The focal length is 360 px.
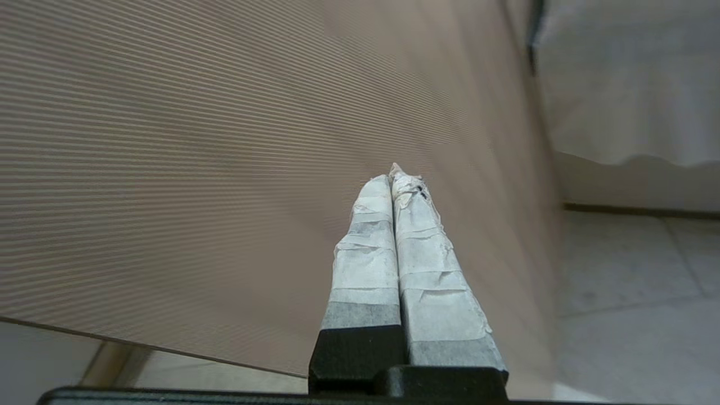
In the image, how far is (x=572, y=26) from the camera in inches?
17.59

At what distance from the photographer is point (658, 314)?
25.33 inches

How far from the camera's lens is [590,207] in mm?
789

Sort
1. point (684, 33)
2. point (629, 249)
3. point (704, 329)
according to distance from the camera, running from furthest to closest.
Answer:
point (629, 249) > point (704, 329) > point (684, 33)

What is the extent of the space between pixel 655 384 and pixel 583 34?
57.7cm

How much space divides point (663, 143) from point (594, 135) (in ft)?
0.29

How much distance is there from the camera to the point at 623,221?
0.75 metres

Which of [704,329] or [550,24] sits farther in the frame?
[704,329]

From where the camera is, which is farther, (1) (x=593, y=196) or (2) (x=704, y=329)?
(1) (x=593, y=196)

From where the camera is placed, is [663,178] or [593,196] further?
[593,196]

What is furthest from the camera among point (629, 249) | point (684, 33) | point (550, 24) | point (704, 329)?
point (629, 249)

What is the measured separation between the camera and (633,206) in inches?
28.19

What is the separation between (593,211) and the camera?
792 millimetres

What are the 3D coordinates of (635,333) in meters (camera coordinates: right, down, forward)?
(0.495, 0.231, 0.649)

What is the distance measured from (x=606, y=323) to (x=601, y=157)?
1.051 ft

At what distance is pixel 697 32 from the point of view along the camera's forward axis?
39.1 centimetres

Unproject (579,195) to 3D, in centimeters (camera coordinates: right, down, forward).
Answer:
(44.8, -2.0, 74.2)

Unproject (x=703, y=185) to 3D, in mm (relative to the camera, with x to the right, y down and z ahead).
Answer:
(563, -33, 590)

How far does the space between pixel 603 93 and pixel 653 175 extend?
23.1 cm

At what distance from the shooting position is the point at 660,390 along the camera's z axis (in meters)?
0.59

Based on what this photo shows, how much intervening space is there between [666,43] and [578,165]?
0.879 ft

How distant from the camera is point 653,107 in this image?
479 mm

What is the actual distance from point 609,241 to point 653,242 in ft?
0.24
